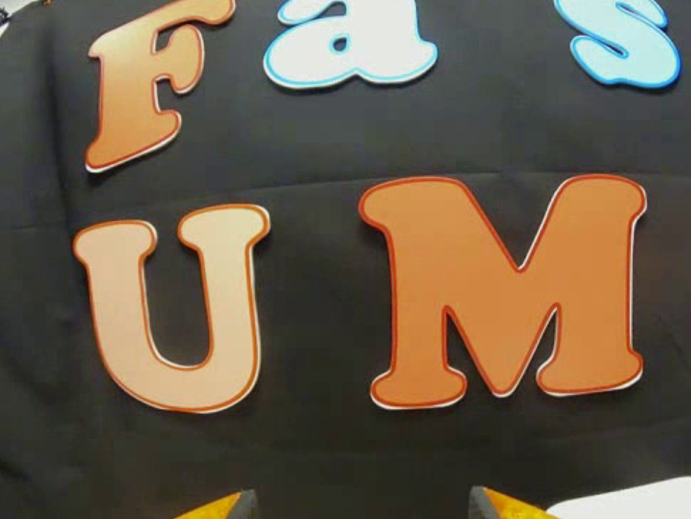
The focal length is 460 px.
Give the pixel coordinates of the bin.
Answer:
(643, 518)

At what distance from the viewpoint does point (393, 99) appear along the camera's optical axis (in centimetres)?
54.1

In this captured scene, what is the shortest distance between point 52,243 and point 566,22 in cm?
84.2

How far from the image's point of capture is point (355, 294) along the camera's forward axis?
0.53 m

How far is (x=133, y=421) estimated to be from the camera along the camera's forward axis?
563 millimetres

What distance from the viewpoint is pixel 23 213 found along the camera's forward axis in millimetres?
588

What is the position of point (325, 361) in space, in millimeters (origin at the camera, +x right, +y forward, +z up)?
(-24, 530, -137)

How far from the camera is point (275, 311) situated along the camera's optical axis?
0.54 m

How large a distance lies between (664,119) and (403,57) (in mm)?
369

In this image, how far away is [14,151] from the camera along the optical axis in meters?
0.59

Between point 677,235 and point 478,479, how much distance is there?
45.0 cm

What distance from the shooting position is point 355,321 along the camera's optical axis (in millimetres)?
527

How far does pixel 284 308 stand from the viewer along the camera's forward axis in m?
0.54

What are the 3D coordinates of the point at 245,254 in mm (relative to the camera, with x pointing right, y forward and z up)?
(-121, 546, 8)

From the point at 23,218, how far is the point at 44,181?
2.92 inches
